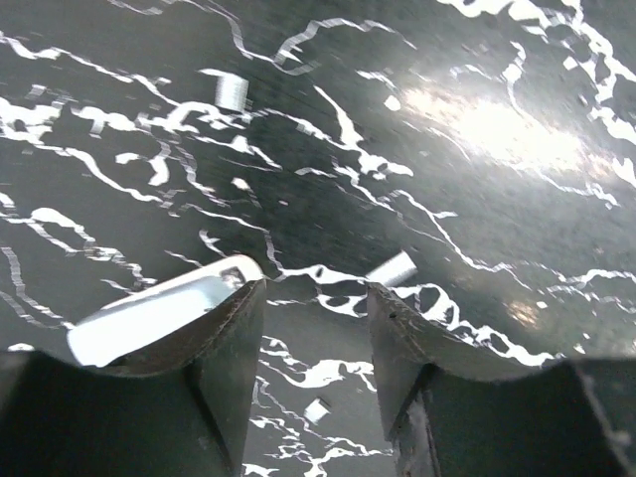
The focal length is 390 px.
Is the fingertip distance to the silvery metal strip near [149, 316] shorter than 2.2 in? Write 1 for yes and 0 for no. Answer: 0
